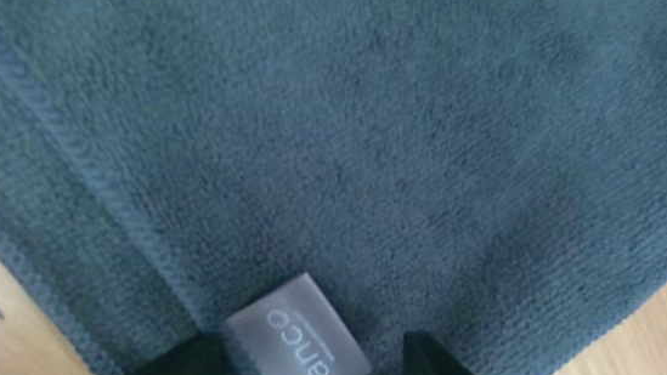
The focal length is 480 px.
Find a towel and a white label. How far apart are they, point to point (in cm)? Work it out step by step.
Towel: at (452, 129), depth ≈ 11.5 cm
White label: at (299, 344), depth ≈ 10.1 cm
Gap in the image plane ≈ 6.1 cm
Depth gap = 11.5 - 10.1 = 1.4 cm
Total distance = √(gap in the image plane² + depth gap²) = √(6.1² + 1.4²) = 6.3 cm
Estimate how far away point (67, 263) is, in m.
0.088
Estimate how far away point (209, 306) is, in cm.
9.6
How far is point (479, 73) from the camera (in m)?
0.124
